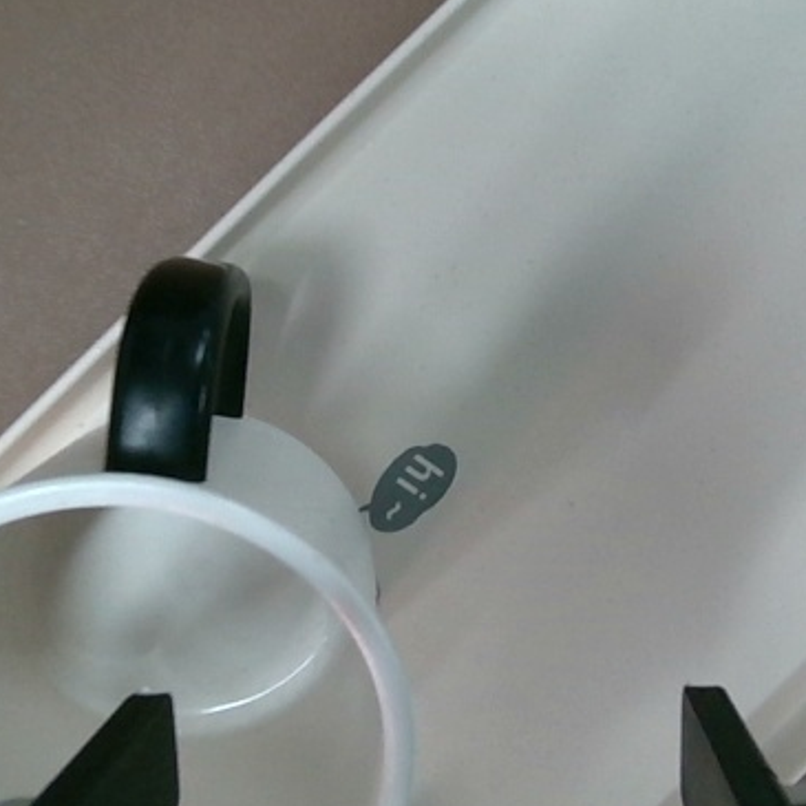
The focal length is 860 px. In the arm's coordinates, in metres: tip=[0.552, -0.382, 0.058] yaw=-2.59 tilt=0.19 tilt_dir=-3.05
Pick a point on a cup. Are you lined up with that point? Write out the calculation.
Cup: pixel (16, 716)
Spot straight below the gripper: (407, 574)
Gap right in the picture ≈ -0.089 m
Gap up in the picture ≈ -0.012 m
Picture right, in the arm's axes = (cos(yaw), sin(yaw)) = (cos(-2.59), sin(-2.59)) = (-0.852, -0.524)
Picture up, in the arm's axes = (-sin(yaw), cos(yaw)) = (0.524, -0.852)
Move = gap right · picture right + gap up · picture up = -0.089 · (-0.852, -0.524) + (-0.012) · (0.524, -0.852) = (0.070, 0.057) m
New position = tip + move = (0.552, -0.382) + (0.070, 0.057) = (0.622, -0.325) m
Length of the move = √(0.070² + 0.057²) = 0.090 m
Lined up (within 0.02 m)? 0.090 ≥ 0.02, so no
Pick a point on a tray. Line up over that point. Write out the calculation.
Tray: pixel (705, 244)
Spot straight below the gripper: (407, 574)
Gap right in the picture ≈ 0.084 m
Gap up in the picture ≈ 0.085 m
Picture right, in the arm's axes = (cos(yaw), sin(yaw)) = (cos(-2.59), sin(-2.59)) = (-0.852, -0.524)
Picture up, in the arm's axes = (-sin(yaw), cos(yaw)) = (0.524, -0.852)
Move = gap right · picture right + gap up · picture up = 0.084 · (-0.852, -0.524) + 0.085 · (0.524, -0.852) = (-0.027, -0.116) m
New position = tip + move = (0.552, -0.382) + (-0.027, -0.116) = (0.525, -0.498) m
Length of the move = √((-0.027)² + (-0.116)²) = 0.119 m
Lined up already (within 0.02 m)? 0.119 ≥ 0.02, so no
